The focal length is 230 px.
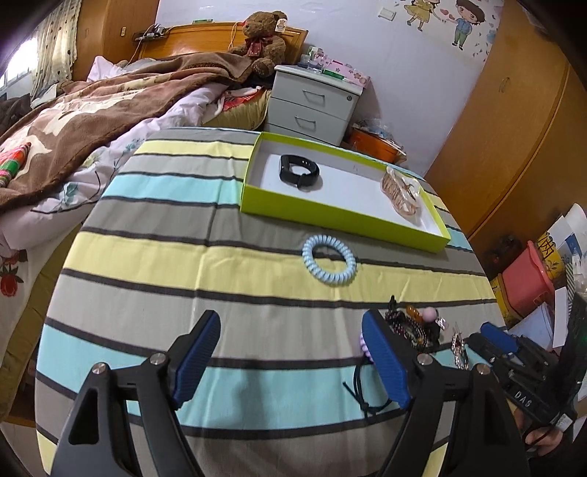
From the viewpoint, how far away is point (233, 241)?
202 mm

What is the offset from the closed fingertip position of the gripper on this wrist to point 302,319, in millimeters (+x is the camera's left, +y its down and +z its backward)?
(-10, 18, -42)

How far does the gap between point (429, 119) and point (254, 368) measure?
1.551 m

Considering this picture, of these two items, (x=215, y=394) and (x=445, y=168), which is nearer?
(x=215, y=394)

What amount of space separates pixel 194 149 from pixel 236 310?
0.251 m

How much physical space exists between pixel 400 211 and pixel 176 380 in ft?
1.071

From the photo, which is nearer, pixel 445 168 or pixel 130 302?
pixel 130 302

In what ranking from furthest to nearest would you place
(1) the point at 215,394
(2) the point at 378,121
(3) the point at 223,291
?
1. (2) the point at 378,121
2. (3) the point at 223,291
3. (1) the point at 215,394

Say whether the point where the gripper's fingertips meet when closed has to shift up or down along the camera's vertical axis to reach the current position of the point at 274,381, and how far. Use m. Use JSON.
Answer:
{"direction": "down", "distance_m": 0.054}

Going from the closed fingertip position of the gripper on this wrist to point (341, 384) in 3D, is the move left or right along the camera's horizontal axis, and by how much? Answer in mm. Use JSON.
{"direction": "right", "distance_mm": 38}

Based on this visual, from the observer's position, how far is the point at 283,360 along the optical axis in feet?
0.488

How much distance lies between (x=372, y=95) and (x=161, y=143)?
1.310 m

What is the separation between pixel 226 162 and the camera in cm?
27.9

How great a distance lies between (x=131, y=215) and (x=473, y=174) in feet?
3.688

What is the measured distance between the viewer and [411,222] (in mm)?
302

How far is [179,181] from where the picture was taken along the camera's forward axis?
0.235 meters

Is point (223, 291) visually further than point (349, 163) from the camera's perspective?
No

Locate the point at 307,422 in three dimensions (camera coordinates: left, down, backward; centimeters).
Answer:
(-1.2, 11.7, -12.2)

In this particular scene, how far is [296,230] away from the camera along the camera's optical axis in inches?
9.09

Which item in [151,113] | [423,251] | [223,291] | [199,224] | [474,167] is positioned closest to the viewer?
[223,291]

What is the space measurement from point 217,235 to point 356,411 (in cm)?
19.1

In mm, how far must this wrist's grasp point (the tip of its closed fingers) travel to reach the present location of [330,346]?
60

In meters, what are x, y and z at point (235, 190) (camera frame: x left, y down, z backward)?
(0.062, -0.070, -0.245)

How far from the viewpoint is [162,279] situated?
160 mm

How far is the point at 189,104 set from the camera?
50.9 centimetres

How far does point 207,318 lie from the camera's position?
0.337 ft

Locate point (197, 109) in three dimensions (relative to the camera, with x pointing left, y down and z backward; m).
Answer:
(0.276, -0.426, -0.534)
